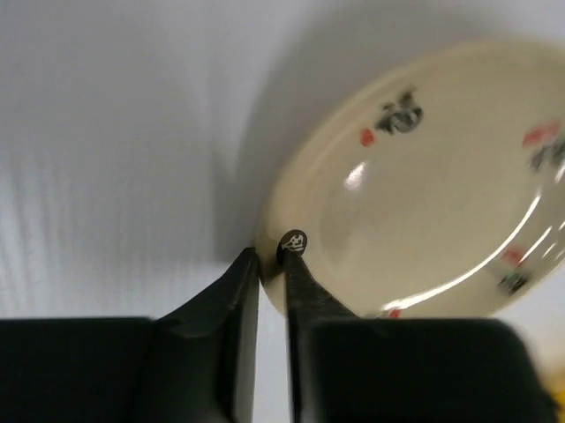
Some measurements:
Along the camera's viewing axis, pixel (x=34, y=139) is 10.5cm out.
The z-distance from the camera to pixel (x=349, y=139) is 13.2cm.
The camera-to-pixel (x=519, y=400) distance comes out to 2.9cm.
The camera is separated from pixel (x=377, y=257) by 16.5cm.
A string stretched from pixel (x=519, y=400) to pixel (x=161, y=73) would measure 11.6cm.
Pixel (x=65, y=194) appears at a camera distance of 11.4cm.
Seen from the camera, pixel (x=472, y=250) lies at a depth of 18.2cm.
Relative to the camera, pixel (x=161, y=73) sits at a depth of 10.8cm.
